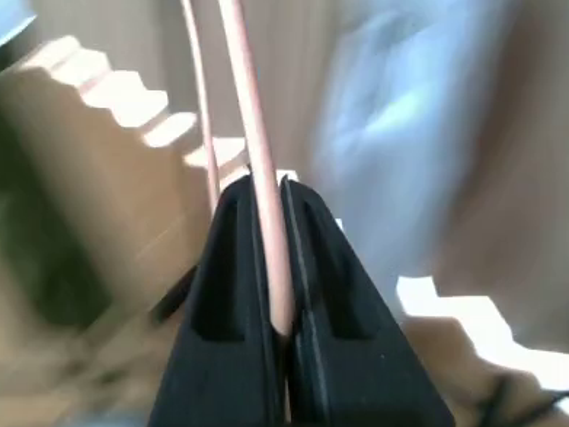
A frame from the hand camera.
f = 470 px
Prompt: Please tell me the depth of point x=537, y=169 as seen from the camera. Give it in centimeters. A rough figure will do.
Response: 77 centimetres.

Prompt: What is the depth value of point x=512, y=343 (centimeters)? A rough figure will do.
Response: Approximately 110 centimetres.

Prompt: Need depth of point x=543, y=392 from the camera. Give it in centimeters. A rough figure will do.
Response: About 105 centimetres.

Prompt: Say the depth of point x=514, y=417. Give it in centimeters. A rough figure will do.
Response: Approximately 102 centimetres.

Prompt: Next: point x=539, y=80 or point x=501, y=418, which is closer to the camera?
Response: It looks like point x=539, y=80 is nearer.

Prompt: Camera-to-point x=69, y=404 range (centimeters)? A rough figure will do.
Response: Around 103 centimetres.

